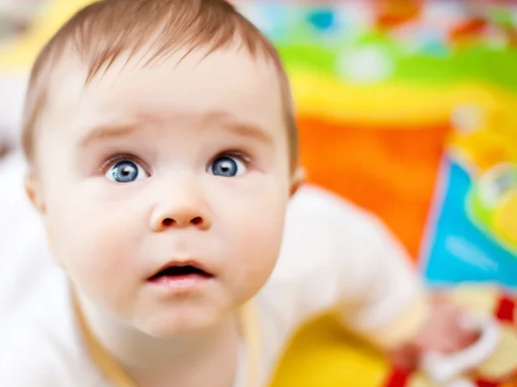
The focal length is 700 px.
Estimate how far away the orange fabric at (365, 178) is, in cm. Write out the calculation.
Edges: (299, 131), (449, 131)
Physical size: about 21.4 cm
Size in pixels = 449 - 299 = 150 px
Depth = focal length * physical size / size in pixels = 700 * 21.4 / 150 = 99.9 cm
